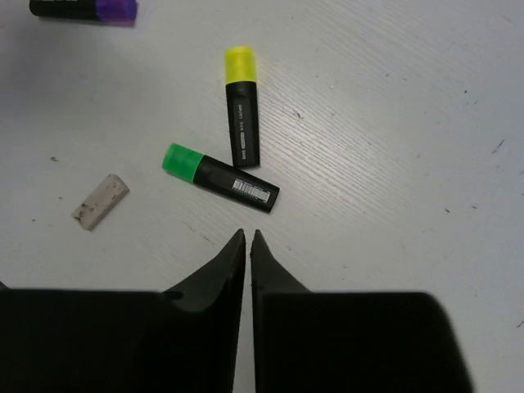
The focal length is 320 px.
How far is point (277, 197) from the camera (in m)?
0.286
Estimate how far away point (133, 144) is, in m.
0.302
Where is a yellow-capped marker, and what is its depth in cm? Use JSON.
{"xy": [241, 74], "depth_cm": 27.8}
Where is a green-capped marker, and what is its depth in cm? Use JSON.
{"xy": [184, 163], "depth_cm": 28.0}
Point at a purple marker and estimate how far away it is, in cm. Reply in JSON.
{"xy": [83, 14], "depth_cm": 30.2}
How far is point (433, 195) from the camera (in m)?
0.272
